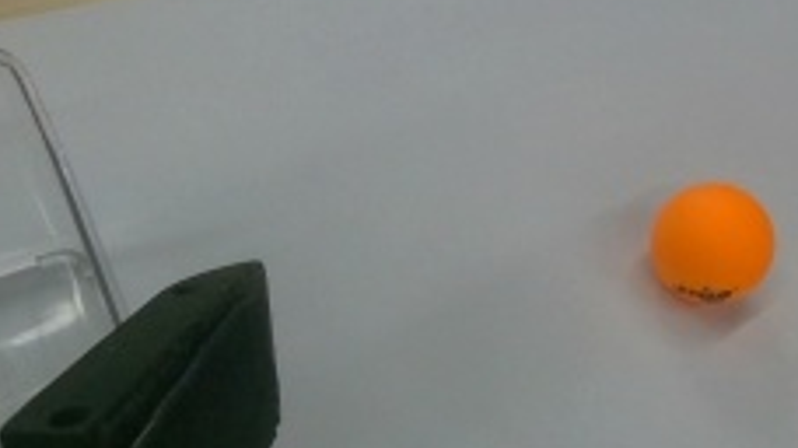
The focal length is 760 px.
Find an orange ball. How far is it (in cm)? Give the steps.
Pixel: (712, 229)
Edge pixels: (652, 243), (775, 243)
Apparent size = 775 − 652 = 123 px
True size ≈ 3.9 cm
Depth = focal length × true size / apparent size = 760 × 3.9 / 123 = 24.1 cm
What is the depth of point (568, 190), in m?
0.284
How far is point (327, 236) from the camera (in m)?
0.253
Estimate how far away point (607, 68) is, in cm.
33.1
